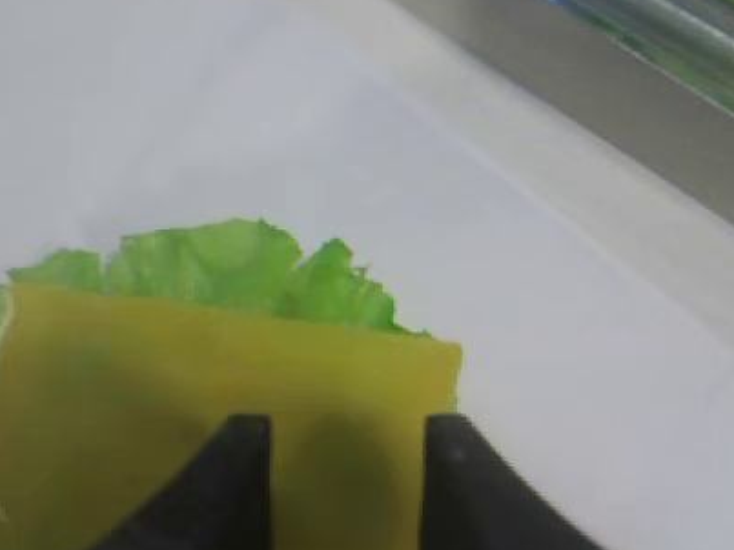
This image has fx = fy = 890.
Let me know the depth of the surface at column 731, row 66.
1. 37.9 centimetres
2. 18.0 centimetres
2. 18.0 centimetres

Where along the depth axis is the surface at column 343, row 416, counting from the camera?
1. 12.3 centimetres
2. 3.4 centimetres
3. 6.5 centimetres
1. 12.3 centimetres

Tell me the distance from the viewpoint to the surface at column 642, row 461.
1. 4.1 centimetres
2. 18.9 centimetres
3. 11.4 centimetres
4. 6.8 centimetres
2. 18.9 centimetres

